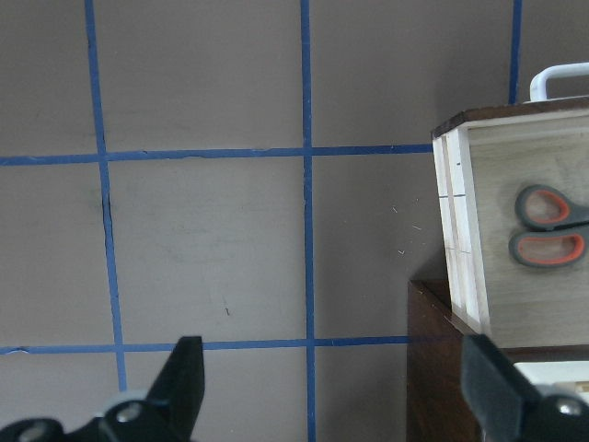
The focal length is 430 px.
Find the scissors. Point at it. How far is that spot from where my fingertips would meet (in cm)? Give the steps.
Where the fingertips would meet: at (329, 375), depth ≈ 16.0 cm
Scissors: at (557, 244), depth ≈ 39.6 cm
Forward = object depth - fingertip depth = 39.6 - 16.0 = 23.6 cm
Right of the fingertips ≈ 22.9 cm
Down from the fingertips ≈ -3.5 cm
Straight-line distance = sqrt(forward^2 + right^2 + down^2) = sqrt(23.6^2 + 22.9^2 + (-3.5)^2) = 33.1 cm
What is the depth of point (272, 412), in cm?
54.1
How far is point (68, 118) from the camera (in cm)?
49.9
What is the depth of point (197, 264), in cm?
51.8
